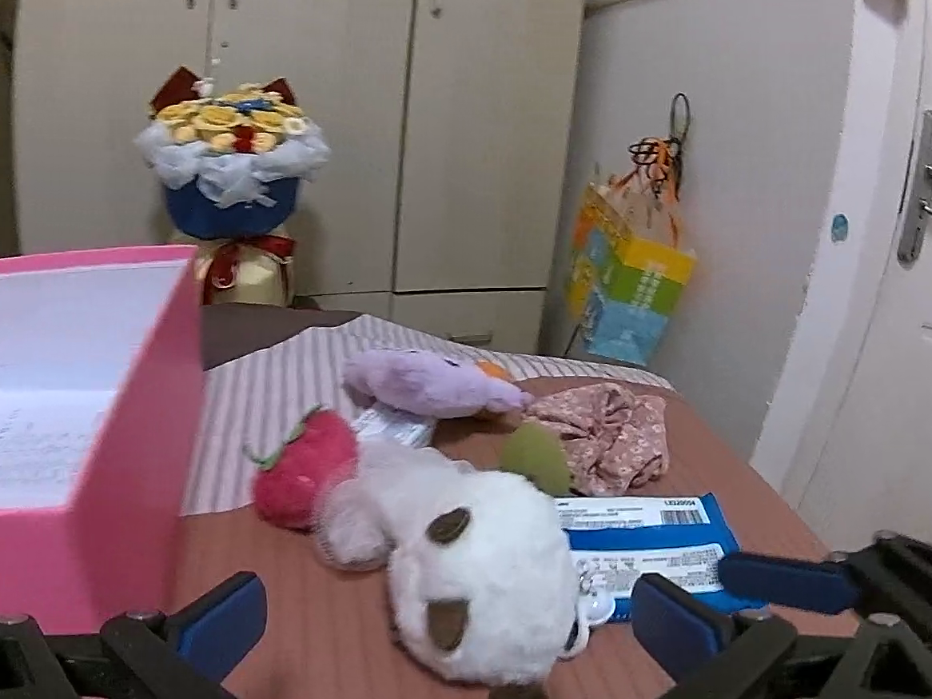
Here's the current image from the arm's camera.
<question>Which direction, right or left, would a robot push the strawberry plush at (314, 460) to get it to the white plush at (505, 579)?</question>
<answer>Right.</answer>
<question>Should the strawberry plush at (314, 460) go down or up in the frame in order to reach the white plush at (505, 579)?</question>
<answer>Down.</answer>
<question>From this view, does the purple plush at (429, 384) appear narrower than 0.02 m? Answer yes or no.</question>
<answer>No.</answer>
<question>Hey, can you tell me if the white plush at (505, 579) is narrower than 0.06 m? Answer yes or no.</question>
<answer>No.</answer>
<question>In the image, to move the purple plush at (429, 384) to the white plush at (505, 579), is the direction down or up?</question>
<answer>Down.</answer>
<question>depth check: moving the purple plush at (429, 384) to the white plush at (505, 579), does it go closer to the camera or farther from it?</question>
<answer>Closer.</answer>
